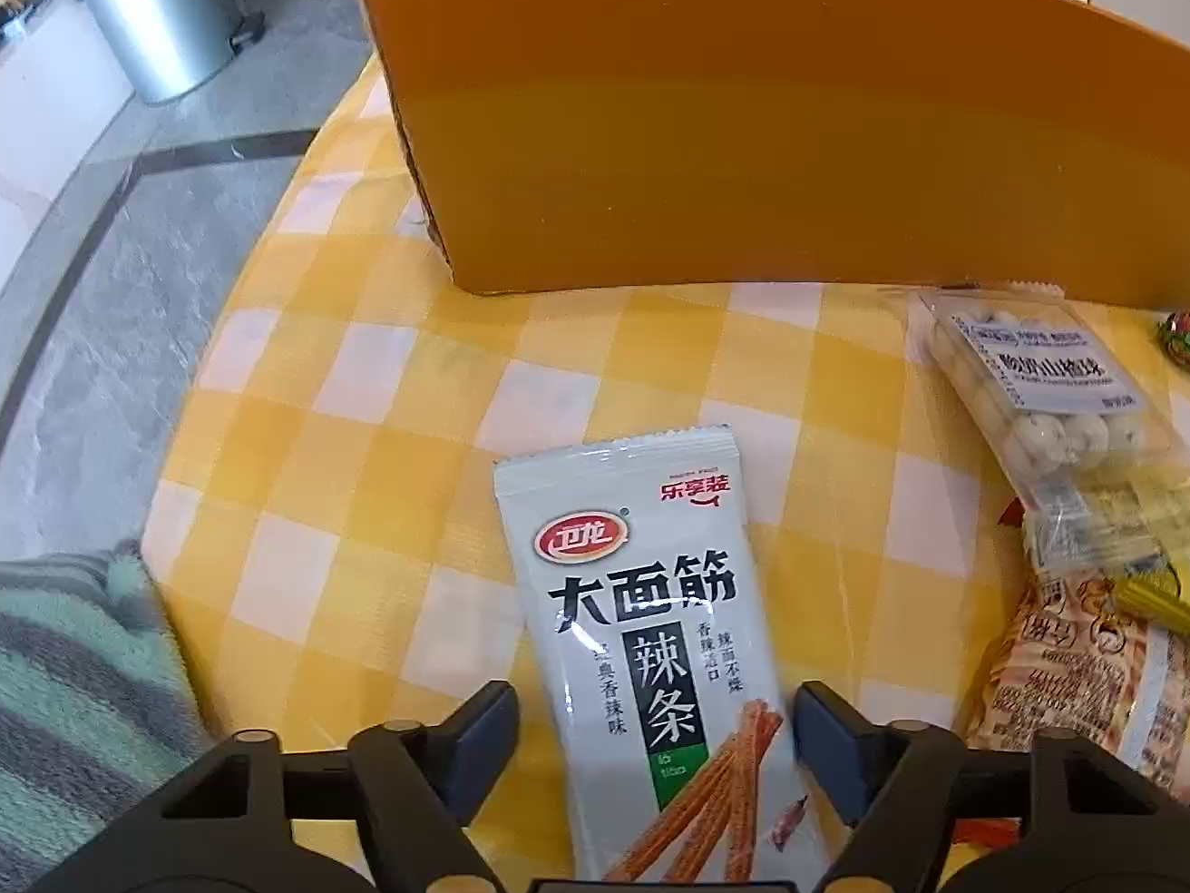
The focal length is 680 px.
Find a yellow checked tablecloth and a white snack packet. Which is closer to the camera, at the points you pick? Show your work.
Yellow checked tablecloth: at (342, 473), depth ~ 17.4 cm
White snack packet: at (649, 655), depth ~ 15.3 cm
Depths: 15.3 < 17.4
Closer to the camera: white snack packet
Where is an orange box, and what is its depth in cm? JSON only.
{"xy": [841, 139], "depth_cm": 13.8}
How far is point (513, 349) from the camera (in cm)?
18.7
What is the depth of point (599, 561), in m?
0.159
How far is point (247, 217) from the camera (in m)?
0.689
